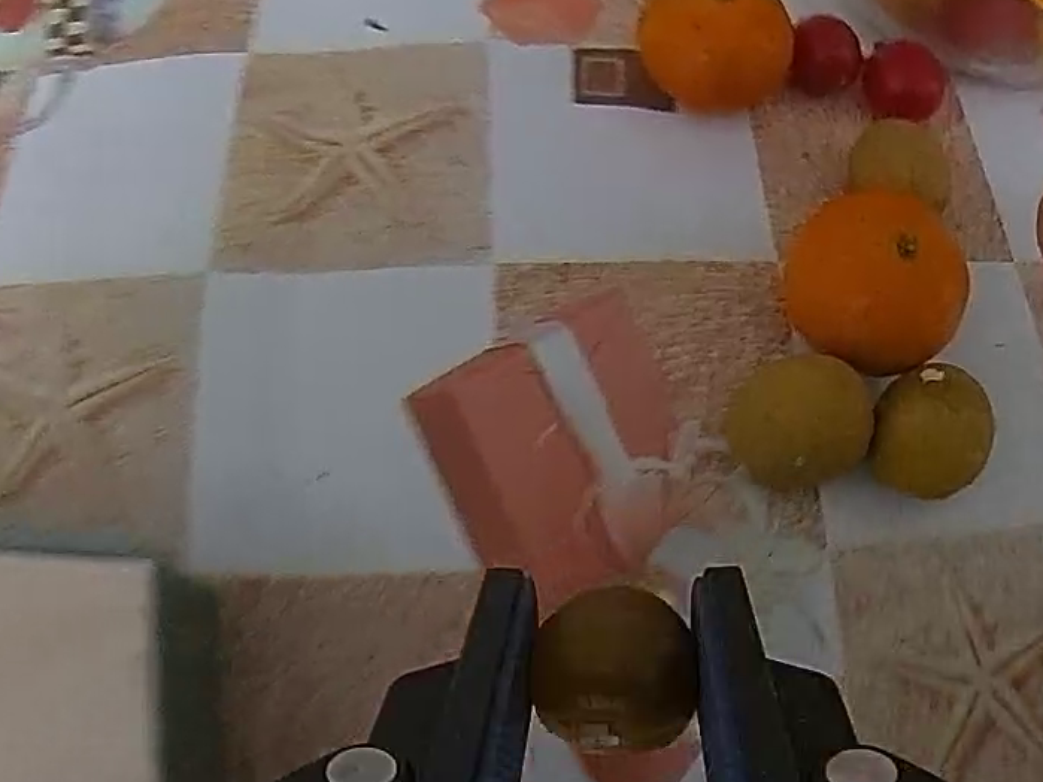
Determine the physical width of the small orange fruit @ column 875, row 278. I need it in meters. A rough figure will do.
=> 0.04m
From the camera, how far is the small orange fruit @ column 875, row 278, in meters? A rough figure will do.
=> 0.17m
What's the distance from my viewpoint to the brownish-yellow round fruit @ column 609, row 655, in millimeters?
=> 110mm
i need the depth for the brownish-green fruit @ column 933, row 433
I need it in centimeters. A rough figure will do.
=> 17cm
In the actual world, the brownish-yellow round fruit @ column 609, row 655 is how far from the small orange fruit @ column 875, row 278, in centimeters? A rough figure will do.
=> 10cm
